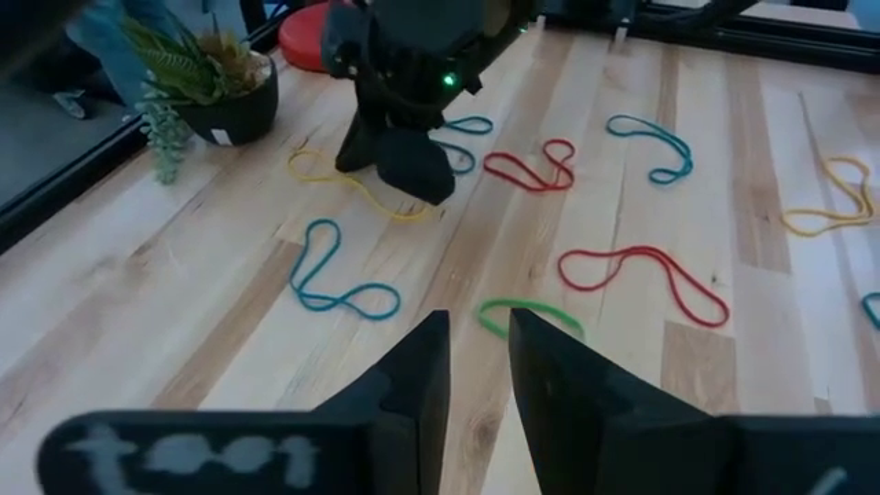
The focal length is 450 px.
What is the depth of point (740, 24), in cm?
58.5
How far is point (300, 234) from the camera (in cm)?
36.3
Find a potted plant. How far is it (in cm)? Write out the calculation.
Location: (212, 81)
Opposite edges: (149, 89), (271, 61)
Apparent size = sqrt((271 - 149)**2 + (89 - 61)**2) = 125 px
Real size ~ 10.9 cm
Distance from the camera = focal length * real size / apparent size = 450 * 10.9 / 125 = 39.2 cm
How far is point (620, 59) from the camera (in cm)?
56.0
